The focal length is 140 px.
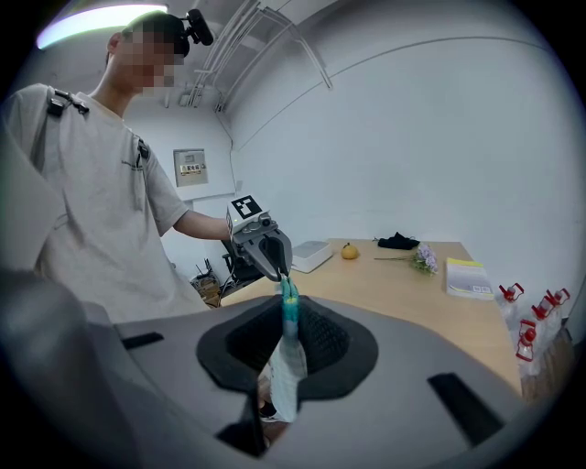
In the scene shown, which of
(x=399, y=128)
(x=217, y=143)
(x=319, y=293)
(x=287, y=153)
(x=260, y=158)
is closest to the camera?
(x=319, y=293)

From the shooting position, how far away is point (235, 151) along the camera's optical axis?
1.98 meters

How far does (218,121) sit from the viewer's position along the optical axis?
6.134 feet

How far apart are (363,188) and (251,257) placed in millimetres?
956

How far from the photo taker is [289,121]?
118.1 cm

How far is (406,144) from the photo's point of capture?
2.101ft

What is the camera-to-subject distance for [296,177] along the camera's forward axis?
1315 mm

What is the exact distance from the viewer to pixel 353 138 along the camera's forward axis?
0.86 meters

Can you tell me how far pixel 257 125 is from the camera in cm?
151.0

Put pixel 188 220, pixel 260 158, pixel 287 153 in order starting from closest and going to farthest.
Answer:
pixel 188 220 < pixel 287 153 < pixel 260 158

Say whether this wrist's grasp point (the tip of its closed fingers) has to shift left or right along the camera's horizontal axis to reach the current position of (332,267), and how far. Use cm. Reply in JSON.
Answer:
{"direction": "right", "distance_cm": 22.3}

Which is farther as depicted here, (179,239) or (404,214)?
(179,239)

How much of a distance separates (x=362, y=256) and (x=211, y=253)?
2098 millimetres

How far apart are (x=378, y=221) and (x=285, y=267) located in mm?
921

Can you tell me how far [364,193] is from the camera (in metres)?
0.92

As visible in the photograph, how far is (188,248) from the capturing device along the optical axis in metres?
1.75

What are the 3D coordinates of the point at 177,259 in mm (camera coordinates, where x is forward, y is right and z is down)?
(1646, -1679, 437)

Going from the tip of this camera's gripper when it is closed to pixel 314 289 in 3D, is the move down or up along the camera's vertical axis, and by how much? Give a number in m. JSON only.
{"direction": "down", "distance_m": 0.202}

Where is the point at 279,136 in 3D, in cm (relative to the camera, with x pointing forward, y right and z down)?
(132.2, -14.0, -99.6)

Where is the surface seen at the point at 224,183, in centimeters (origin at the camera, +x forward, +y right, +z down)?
(207.5, -111.3, -75.4)

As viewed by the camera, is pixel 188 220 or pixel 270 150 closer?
pixel 188 220

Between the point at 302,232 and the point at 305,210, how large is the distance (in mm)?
244

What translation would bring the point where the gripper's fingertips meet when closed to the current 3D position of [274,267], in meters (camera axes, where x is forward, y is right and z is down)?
(0.138, -0.027, 0.016)

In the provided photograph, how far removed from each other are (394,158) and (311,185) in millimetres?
697

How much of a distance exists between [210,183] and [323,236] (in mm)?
1881

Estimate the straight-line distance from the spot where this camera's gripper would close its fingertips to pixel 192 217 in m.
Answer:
0.42
